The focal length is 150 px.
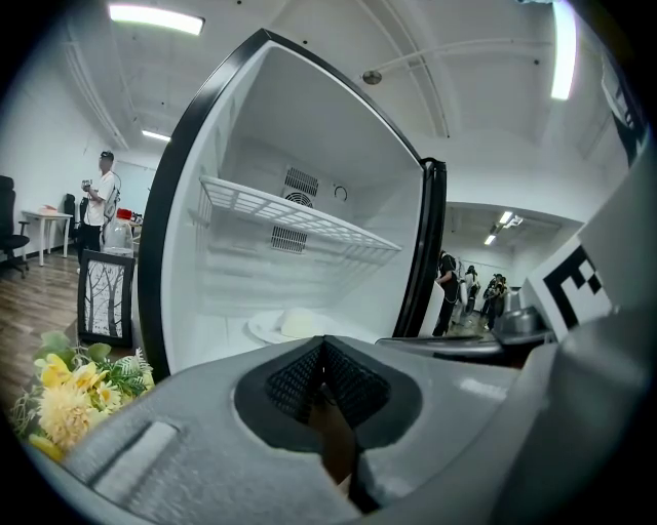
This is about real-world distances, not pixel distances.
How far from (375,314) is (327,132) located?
40.2 cm

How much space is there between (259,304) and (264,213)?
216 millimetres

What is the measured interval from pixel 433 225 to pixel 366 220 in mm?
170

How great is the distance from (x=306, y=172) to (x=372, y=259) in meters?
0.28

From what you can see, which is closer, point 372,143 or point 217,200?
point 217,200

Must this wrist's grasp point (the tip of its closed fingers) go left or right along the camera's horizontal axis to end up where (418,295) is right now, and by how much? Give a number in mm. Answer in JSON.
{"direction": "right", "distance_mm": 185}

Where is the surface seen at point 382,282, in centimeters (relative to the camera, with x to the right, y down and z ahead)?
(13.0, 4.9, 34.8)

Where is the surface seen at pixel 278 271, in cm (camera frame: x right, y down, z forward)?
(-11.4, 2.3, 35.9)

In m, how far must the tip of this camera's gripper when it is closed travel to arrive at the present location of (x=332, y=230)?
0.19

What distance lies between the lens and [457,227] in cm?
295.0

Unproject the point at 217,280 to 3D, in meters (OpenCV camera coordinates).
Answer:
(-0.224, 0.039, 0.279)

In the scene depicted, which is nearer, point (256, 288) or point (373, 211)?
point (256, 288)

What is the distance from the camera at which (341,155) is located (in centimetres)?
31.1

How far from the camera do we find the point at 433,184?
28.7 cm

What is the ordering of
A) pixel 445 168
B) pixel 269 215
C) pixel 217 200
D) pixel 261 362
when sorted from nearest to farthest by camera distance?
pixel 261 362, pixel 217 200, pixel 269 215, pixel 445 168

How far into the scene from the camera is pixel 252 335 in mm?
233

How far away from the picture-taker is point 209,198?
173 millimetres

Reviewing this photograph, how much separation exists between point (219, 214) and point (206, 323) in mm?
204

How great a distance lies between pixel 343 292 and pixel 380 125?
400 millimetres

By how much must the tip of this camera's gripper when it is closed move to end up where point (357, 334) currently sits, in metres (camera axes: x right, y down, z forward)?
(0.061, 0.110, 0.213)

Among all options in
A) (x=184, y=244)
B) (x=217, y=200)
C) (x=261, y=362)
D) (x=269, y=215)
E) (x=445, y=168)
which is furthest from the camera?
(x=445, y=168)

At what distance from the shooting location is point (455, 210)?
2.91 m

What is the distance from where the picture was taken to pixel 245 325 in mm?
257

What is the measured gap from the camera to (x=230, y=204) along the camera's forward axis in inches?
7.89

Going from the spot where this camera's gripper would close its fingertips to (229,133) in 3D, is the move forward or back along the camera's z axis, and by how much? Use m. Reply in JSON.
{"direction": "forward", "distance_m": 0.044}

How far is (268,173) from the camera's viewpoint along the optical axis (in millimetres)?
306
